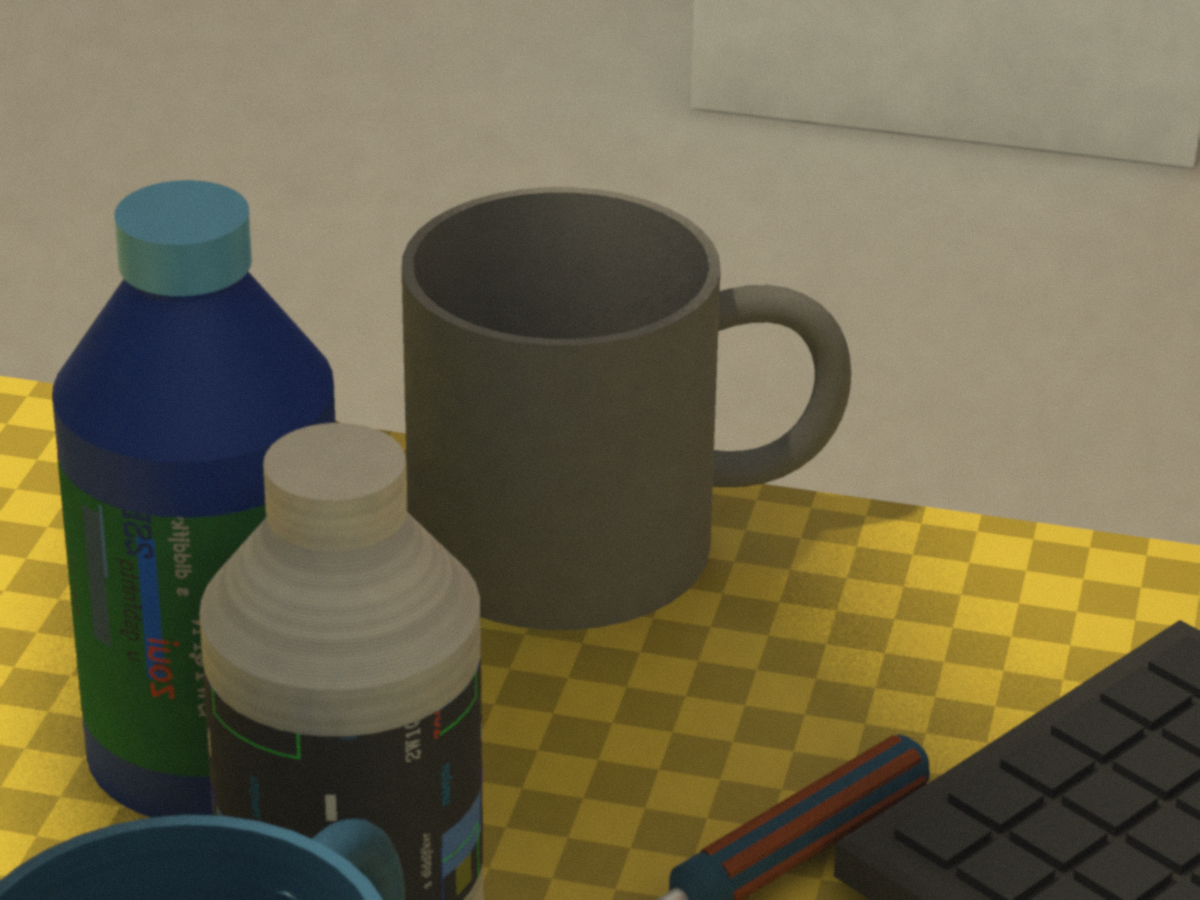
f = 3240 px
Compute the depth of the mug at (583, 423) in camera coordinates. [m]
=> 0.811 m
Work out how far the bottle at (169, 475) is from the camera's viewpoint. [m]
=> 0.722 m
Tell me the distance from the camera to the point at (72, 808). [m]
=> 0.781 m
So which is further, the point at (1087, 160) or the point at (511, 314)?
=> the point at (1087, 160)
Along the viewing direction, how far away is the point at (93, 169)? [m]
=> 2.340 m
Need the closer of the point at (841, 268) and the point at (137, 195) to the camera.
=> the point at (137, 195)
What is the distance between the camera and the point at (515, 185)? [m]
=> 2.327 m
